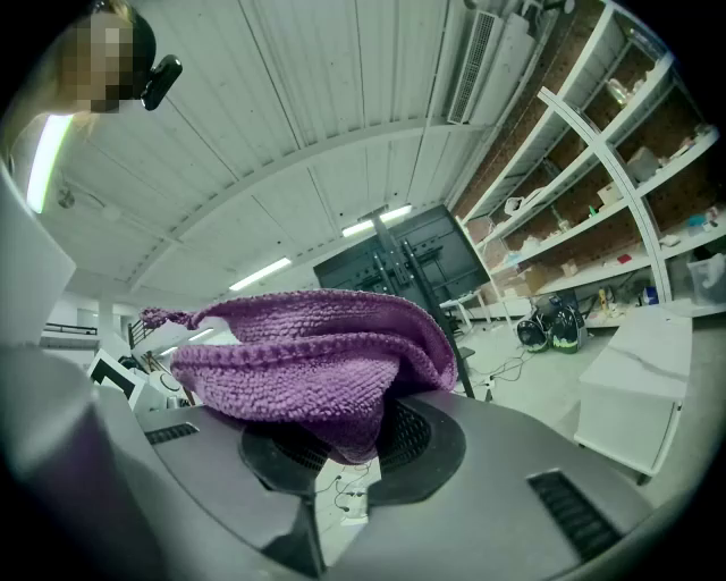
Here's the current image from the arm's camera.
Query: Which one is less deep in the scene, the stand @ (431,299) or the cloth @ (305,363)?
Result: the cloth
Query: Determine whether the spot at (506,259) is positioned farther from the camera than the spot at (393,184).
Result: nope
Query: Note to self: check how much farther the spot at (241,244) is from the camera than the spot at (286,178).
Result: 0.61 meters
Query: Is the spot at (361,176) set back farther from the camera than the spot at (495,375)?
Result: yep
